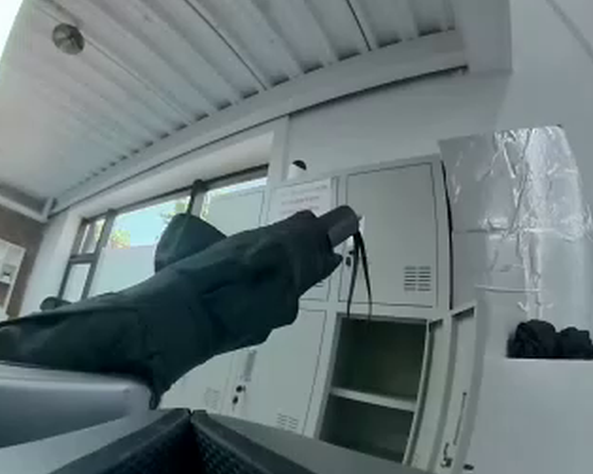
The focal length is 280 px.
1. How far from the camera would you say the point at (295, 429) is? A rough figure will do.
about 0.71 m
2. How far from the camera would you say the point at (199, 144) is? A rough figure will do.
about 2.21 m
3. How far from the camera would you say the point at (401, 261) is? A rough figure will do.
about 0.80 m
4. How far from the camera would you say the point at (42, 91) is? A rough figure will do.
about 1.69 m
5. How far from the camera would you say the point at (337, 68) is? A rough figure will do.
about 1.72 m
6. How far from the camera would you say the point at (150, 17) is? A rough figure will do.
about 1.35 m
